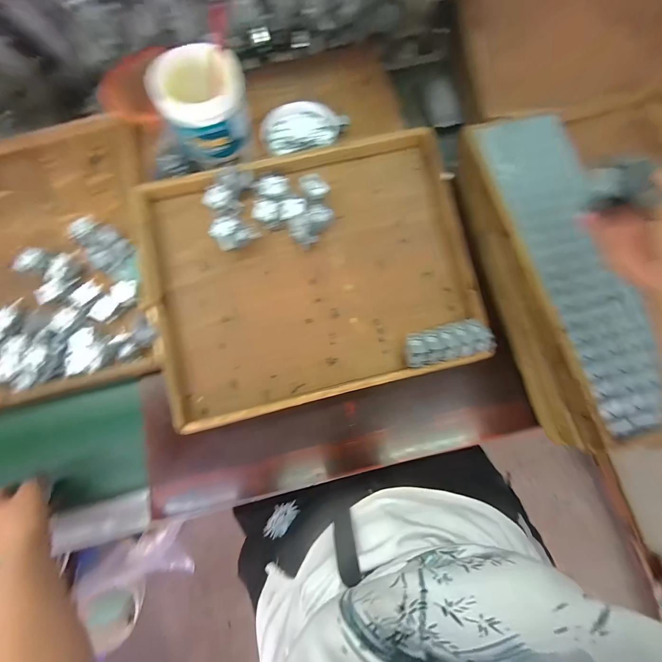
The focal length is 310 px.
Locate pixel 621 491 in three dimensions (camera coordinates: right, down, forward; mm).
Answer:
(893, 493, 957)

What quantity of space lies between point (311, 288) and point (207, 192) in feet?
0.733

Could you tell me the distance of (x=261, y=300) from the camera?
1.624 ft

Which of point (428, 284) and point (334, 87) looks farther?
point (334, 87)

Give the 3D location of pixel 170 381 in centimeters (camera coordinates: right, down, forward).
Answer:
(-24.3, 7.7, 47.3)

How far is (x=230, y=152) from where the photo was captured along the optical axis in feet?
1.708

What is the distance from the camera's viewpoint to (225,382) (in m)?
0.484

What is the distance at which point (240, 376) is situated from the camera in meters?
0.485

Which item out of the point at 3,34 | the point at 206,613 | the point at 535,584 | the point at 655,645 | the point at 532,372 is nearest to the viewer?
the point at 655,645

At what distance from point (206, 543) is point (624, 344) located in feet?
4.421

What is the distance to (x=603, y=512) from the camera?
1.042 metres

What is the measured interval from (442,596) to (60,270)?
65.5 cm

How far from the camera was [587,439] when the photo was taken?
1.343 feet

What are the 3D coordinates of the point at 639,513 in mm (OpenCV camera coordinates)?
(903, 536, 915)

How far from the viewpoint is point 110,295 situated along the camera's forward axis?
518 mm

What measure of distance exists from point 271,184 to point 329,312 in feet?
0.744

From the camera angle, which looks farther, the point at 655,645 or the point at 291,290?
the point at 291,290

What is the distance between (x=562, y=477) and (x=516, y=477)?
14.3 centimetres

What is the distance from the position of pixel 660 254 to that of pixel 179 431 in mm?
609

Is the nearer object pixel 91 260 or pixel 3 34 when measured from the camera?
pixel 91 260

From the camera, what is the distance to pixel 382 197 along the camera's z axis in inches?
20.35

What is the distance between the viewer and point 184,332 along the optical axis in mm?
486

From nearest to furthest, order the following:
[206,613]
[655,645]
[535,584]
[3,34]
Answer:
[655,645] < [535,584] < [3,34] < [206,613]
